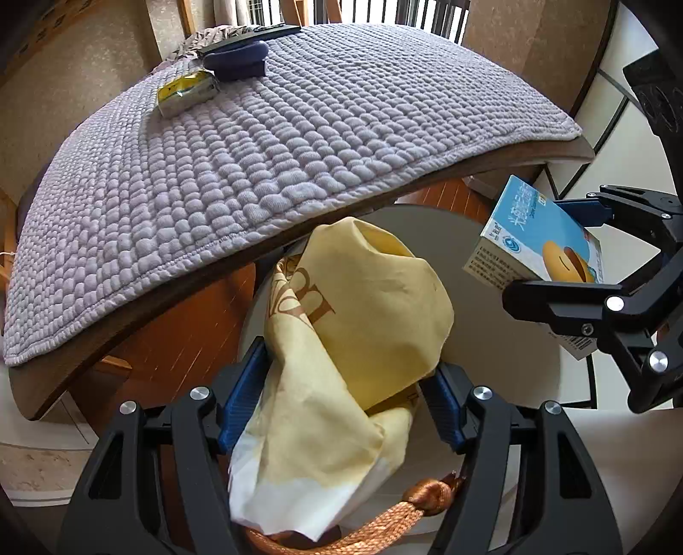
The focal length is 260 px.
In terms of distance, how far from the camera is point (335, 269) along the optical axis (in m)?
0.085

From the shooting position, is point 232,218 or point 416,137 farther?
point 416,137

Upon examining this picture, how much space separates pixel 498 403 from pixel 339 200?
10.4 cm

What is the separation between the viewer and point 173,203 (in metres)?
0.117

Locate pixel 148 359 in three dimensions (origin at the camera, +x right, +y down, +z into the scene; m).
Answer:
(-0.742, 0.314, 0.794)

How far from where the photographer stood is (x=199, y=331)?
846 millimetres

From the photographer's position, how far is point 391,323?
7.7 centimetres

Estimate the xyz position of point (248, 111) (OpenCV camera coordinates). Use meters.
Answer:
(-0.065, -0.121, 0.154)

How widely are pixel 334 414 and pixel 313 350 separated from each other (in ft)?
0.062

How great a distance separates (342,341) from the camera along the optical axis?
0.259ft

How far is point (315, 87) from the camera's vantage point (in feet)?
0.552

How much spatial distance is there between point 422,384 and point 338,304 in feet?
0.156

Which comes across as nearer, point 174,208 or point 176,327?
point 174,208

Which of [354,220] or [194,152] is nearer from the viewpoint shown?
[354,220]

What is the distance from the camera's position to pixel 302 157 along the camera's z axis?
0.422ft

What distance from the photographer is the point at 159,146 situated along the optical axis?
0.474ft

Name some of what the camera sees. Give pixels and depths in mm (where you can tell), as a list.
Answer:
- crumpled yellow paper bag (359,333): 78 mm
- box (538,248): 90 mm
- yellow packet (183,92): 151 mm
- white round bin (504,367)
- grey knitted mat (277,141): 136 mm

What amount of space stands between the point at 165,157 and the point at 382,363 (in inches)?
7.09
